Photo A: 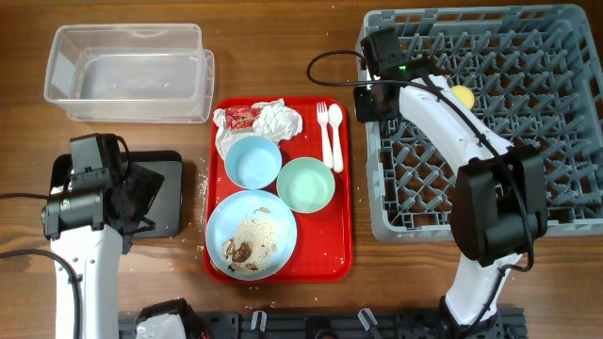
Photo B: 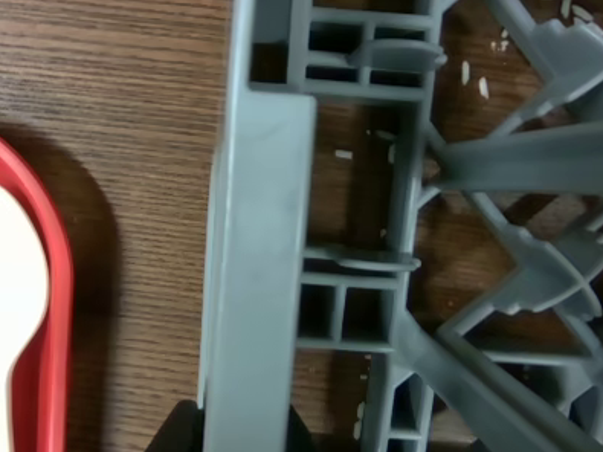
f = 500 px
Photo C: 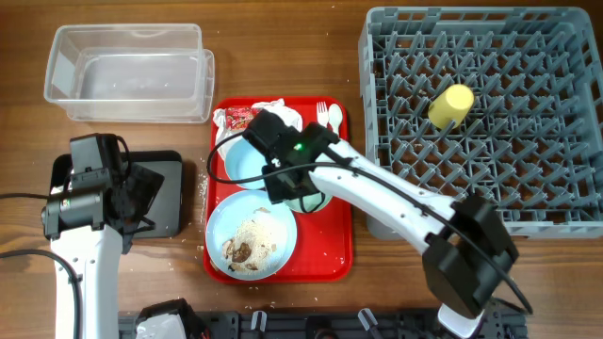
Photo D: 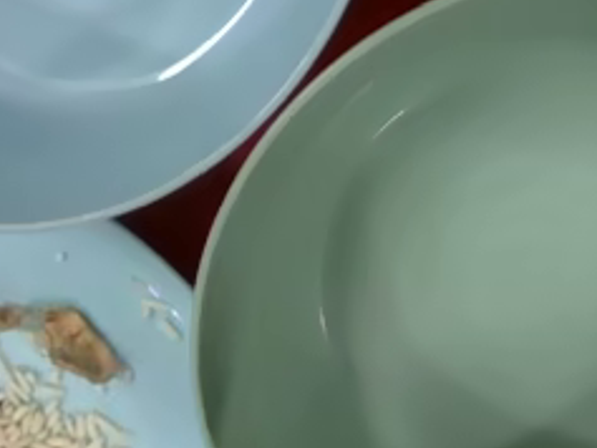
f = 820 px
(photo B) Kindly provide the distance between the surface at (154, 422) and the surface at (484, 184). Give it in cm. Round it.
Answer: Roughly 12 cm.
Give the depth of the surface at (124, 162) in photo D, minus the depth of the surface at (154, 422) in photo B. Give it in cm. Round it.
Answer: -2 cm.
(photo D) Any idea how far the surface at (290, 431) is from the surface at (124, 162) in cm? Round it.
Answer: Roughly 6 cm.
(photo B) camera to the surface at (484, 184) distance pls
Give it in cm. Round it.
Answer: Roughly 14 cm.
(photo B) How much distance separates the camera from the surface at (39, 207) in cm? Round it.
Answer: Roughly 13 cm.
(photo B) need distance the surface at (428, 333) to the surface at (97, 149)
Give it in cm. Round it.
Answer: Roughly 12 cm.
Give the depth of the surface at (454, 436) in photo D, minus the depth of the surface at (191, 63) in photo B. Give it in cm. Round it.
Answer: 3 cm.
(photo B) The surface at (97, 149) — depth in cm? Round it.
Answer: Roughly 15 cm.
